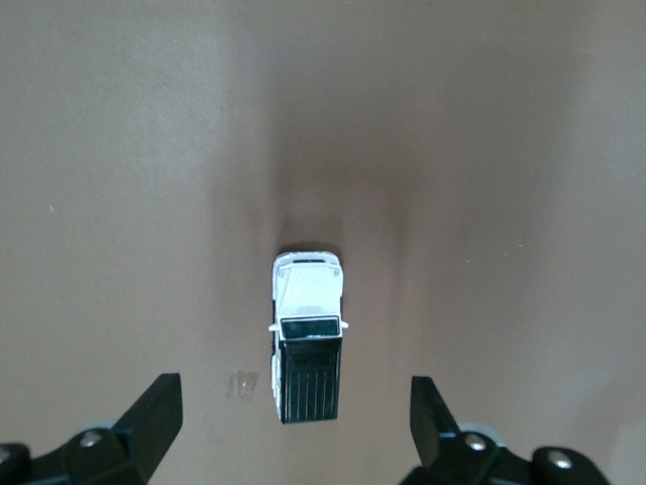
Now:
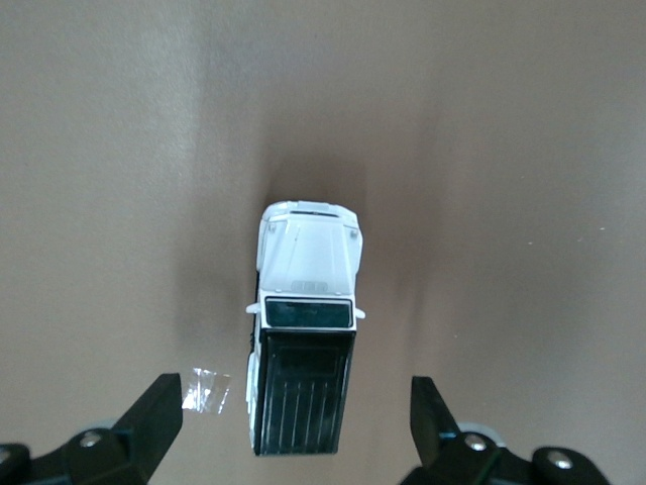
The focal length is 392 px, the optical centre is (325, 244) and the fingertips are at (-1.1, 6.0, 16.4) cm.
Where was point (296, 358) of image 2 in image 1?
[304, 358]
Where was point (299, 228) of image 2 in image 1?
[299, 273]
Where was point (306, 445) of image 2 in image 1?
[315, 414]
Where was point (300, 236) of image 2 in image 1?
[299, 278]
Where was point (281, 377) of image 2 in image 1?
[295, 371]
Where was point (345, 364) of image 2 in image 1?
[337, 359]
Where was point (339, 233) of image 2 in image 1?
[326, 273]
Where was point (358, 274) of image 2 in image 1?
[342, 296]
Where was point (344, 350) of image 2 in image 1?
[335, 350]
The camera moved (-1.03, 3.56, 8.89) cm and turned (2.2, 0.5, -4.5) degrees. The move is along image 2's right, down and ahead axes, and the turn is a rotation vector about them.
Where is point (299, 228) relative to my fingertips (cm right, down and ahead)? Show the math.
Same point in image 1: (299, 273)
Lens distortion: small
Corrected for the turn = (299, 273) rotated by (-2.2, -0.5, 4.5) degrees = (293, 286)
Disparity in y = 286 - 228 = 58 px
Pixels from centre = 286 - 244 = 42 px
Depth = (focal length * move down - pixels from centre * move ahead) / disparity = (392 * 3.56 - 42 * 8.89) / 58 = (1395.52 - 373.38) / 58 = 1022.14 / 58 = 17.6 cm
Right of the camera = (x - centre x) * depth / focal length = (299 - 325) * 17.6 / 392 = -1.2 cm
Down from the camera = (y - centre y) * depth / focal length = (228 - 244) * 17.6 / 392 = -0.7 cm
Offset = (right, down, depth) - fingertips = (-1.2, -0.7, 17.6) - (-1.1, 6.0, 16.4) = (-0.1, -6.7, 1.2) cm
Between the fingers? no
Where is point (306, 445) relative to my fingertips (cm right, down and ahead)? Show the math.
Same point in image 1: (315, 414)
Lens distortion: small
Corrected for the turn = (315, 414) rotated by (-2.2, -0.5, 4.5) degrees = (297, 431)
Disparity in y = 431 - 445 = -14 px
Pixels from centre = 431 - 244 = 187 px
Depth = (focal length * move down - pixels from centre * move ahead) / disparity = (392 * 3.56 - 187 * 8.89) / (-14) = (1395.52 - 1662.43) / (-14) = -266.91 / (-14) = 19.1 cm
Right of the camera = (x - centre x) * depth / focal length = (306 - 325) * 19.1 / 392 = -0.9 cm
Down from the camera = (y - centre y) * depth / focal length = (445 - 244) * 19.1 / 392 = 9.8 cm
Offset = (right, down, depth) - fingertips = (-0.9, 9.8, 19.1) - (-1.1, 6.0, 16.4) = (0.2, 3.8, 2.7) cm
Between the fingers? no
